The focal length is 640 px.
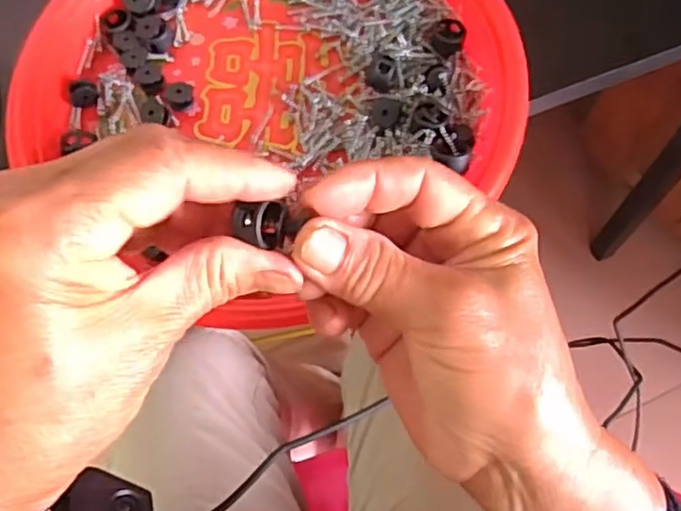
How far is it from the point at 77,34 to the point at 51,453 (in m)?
0.239

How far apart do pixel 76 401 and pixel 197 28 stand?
236 millimetres

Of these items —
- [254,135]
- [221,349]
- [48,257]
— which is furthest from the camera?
[221,349]

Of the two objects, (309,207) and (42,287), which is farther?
(309,207)

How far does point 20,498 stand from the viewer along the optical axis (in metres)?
0.176

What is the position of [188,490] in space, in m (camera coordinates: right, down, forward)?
(-0.113, 0.175, 0.500)

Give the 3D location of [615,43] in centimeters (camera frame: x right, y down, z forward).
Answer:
(15.0, -11.5, 33.6)

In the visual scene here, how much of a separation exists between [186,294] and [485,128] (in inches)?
6.77

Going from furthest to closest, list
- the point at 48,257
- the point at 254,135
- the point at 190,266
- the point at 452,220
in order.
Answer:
the point at 254,135
the point at 452,220
the point at 190,266
the point at 48,257

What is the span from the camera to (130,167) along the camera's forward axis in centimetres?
16.8

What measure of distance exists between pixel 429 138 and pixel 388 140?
0.072 ft

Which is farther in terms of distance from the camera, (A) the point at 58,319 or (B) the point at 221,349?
(B) the point at 221,349

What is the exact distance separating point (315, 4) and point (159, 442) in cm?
33.8

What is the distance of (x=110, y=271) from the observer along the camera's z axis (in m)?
0.174

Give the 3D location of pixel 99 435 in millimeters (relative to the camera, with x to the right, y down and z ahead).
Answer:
(-66, 49, 183)

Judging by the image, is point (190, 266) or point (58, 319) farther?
point (190, 266)

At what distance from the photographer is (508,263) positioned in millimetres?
210

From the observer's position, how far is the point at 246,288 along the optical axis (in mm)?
203

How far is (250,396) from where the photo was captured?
55.9cm

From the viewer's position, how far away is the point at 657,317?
1100mm

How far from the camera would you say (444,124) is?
29.1cm

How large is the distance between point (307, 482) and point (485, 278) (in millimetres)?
473

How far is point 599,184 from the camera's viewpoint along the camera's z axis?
108.2 cm
